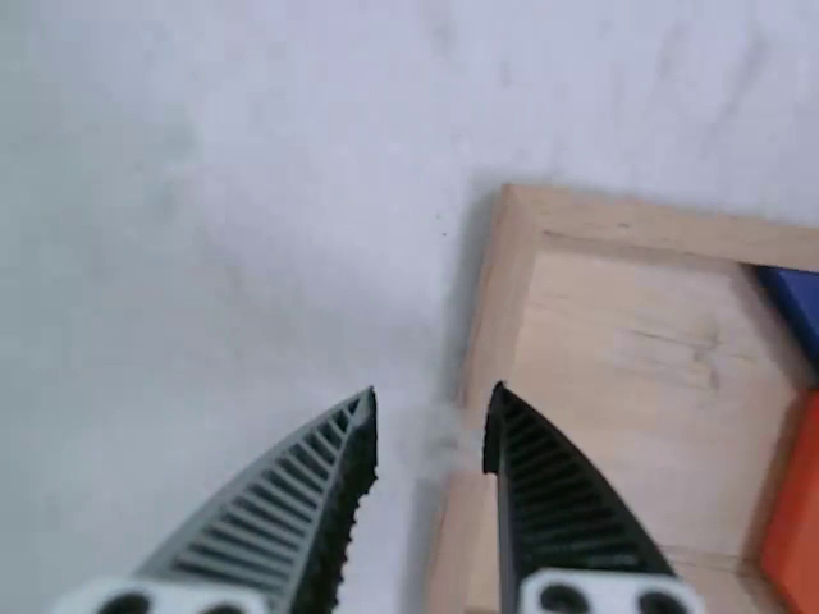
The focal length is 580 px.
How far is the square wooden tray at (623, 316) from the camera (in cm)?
14.1
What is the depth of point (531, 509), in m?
0.092
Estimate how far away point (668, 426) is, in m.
0.141
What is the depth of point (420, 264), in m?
0.135
